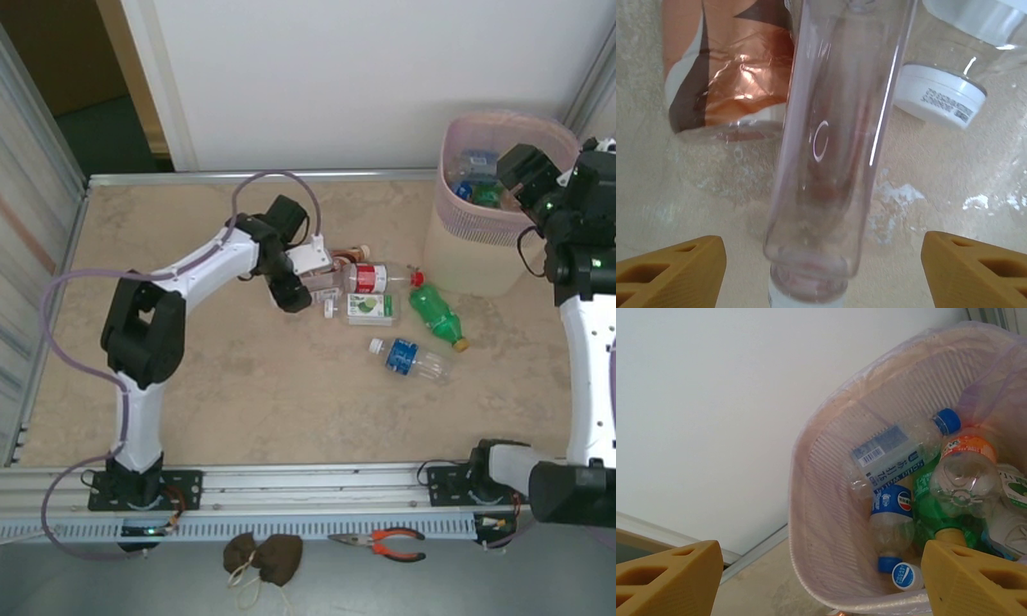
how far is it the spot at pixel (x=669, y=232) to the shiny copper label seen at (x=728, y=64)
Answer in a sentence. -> The spot at pixel (x=669, y=232) and the shiny copper label seen at (x=728, y=64) sit about 14.2cm from each other.
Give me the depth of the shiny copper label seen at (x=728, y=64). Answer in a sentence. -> The z-distance from the camera to the shiny copper label seen at (x=728, y=64) is 9.2cm.
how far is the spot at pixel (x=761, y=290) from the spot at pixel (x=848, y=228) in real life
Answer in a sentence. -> The spot at pixel (x=761, y=290) lies at a distance from the spot at pixel (x=848, y=228) of about 11.1cm.
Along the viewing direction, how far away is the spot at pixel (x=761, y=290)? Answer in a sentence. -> Along the camera's viewing axis, the spot at pixel (x=761, y=290) is 17.3cm out.
